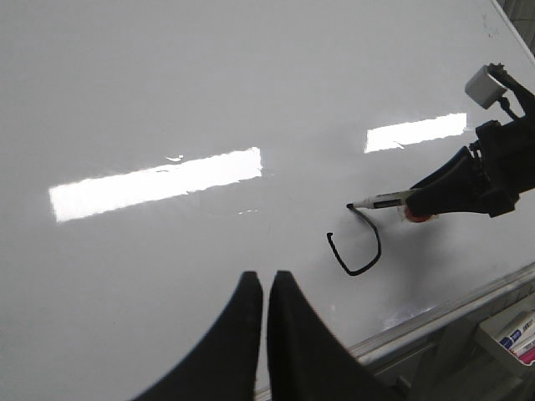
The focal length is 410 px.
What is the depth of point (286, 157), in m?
0.446
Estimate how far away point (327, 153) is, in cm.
47.6
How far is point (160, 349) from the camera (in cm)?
31.5
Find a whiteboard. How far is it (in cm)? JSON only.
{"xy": [185, 138], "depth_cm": 40.1}
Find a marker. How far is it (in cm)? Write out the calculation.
Location: (393, 200)
Edge pixels: (347, 207), (407, 197)
Size in pixels = √((407 − 347)² + (207 − 197)²) = 61 px
Physical size ≈ 6.7 cm
Distance from the camera = focal length × physical size ÷ size in pixels = 410 × 6.7 ÷ 61 = 45.0 cm
